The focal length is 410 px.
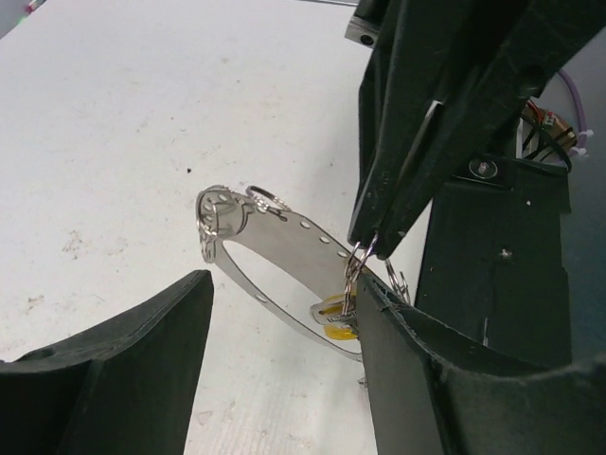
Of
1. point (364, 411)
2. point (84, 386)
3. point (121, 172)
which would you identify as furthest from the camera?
point (121, 172)

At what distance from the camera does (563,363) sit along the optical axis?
1.122 ft

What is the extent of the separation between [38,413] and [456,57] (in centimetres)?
14.2

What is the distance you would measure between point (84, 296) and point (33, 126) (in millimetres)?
284

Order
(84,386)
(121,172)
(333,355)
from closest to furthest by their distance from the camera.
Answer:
(84,386) → (333,355) → (121,172)

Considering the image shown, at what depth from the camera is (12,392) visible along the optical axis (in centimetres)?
4.7

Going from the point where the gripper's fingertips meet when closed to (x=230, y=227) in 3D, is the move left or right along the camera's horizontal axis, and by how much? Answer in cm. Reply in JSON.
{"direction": "left", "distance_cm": 2.3}

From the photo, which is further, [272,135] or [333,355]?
[272,135]

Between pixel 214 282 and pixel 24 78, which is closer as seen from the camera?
pixel 214 282

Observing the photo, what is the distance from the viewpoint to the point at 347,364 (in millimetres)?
350

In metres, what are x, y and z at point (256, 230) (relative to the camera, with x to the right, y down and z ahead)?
(-0.019, 0.001, 0.167)

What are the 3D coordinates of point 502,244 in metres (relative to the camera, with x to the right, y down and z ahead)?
(0.198, 0.016, 0.408)

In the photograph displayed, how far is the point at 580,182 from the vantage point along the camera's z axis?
0.450m

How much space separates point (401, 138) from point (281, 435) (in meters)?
0.270

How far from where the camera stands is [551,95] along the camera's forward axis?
53.4 centimetres

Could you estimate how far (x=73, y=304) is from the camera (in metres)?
0.389

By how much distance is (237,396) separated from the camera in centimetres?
33.8

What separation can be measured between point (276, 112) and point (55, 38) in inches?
16.28

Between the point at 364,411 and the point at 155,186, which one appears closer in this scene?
the point at 364,411

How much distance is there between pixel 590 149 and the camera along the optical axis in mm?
477

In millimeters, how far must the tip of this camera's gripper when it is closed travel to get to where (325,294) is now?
35

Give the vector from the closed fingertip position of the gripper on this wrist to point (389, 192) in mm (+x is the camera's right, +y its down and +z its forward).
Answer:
(39, -31, 0)

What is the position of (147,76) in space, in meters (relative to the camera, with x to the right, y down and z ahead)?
(-0.224, -0.217, 0.585)

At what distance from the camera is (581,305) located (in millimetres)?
371

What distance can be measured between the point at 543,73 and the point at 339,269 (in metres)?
0.095

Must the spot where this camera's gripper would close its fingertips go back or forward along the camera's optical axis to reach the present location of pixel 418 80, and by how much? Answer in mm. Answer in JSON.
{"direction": "back", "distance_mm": 21}

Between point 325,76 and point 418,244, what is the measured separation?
286 millimetres
